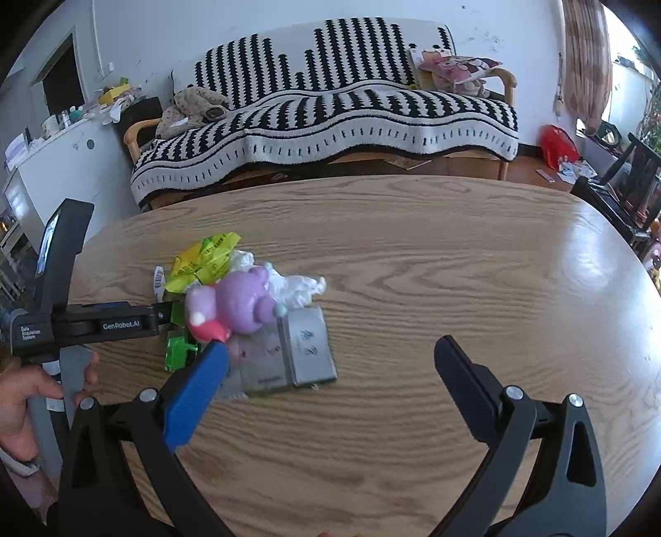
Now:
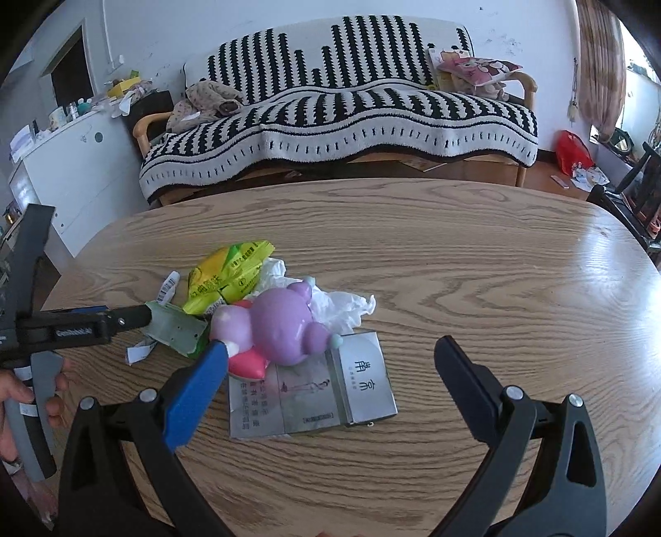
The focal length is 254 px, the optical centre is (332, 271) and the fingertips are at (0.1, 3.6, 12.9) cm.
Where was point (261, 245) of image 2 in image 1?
[228, 236]
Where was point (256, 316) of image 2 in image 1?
[219, 292]
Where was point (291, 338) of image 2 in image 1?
[244, 308]
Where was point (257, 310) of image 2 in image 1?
[220, 287]
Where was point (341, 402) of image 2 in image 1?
[288, 365]
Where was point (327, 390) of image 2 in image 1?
[278, 355]
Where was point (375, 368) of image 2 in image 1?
[317, 337]
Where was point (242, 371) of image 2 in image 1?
[207, 337]
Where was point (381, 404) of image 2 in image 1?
[322, 368]
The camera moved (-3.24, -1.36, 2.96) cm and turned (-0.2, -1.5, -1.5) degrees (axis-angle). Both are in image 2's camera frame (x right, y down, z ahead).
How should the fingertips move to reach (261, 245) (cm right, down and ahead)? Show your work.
In image 1: (228, 236)
Lens distortion: too large to triangulate
Depth by eye ≈ 18.1 cm
Right of the camera = (x - centre x) · depth / focal length = (261 - 332) · 18.1 / 254 = -5.1 cm
Down from the camera = (y - centre y) · depth / focal length = (245 - 271) · 18.1 / 254 = -1.9 cm
From the fingertips = (right, down, depth) - fingertips = (-5.1, -1.9, 18.1) - (0.1, 3.6, 12.9) = (-5.2, -5.5, 5.2) cm
Is that point where the fingertips would close? no
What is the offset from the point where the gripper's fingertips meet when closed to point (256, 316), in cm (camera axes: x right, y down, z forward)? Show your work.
In image 1: (219, 292)
Lens distortion: too large to triangulate
Depth by eye ≈ 14.1 cm
Right of the camera ≈ -4.4 cm
Down from the camera ≈ 2.6 cm
From the fingertips = (right, down, depth) - fingertips = (-4.4, 2.6, 14.1) - (0.1, 3.6, 12.9) = (-4.5, -1.0, 1.2) cm
Is that point where the fingertips would close? maybe
